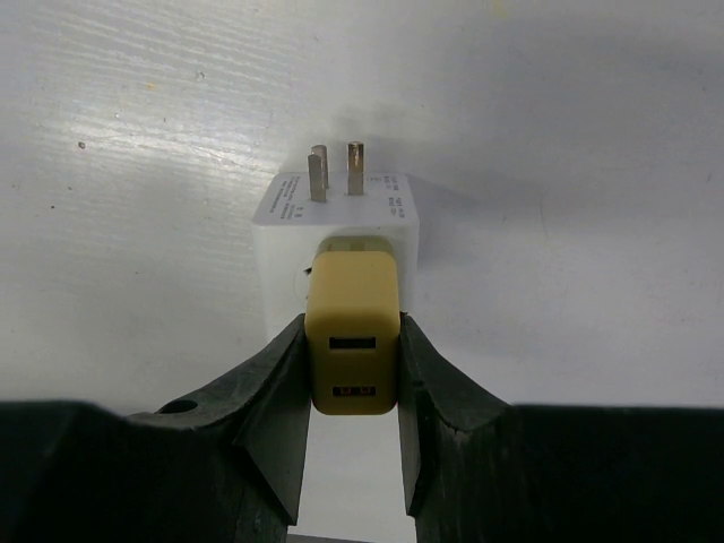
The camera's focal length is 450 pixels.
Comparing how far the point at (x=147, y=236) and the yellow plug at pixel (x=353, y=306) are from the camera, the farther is the point at (x=147, y=236).
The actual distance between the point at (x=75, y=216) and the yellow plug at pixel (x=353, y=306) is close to 150 mm.
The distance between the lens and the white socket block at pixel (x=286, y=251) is 146 mm.
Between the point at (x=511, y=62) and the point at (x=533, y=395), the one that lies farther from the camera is the point at (x=533, y=395).
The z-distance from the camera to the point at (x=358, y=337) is 121 mm.
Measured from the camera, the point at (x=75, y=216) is 193 mm away.
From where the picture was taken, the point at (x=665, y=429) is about 35 mm away.
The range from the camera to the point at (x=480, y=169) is 188 mm.
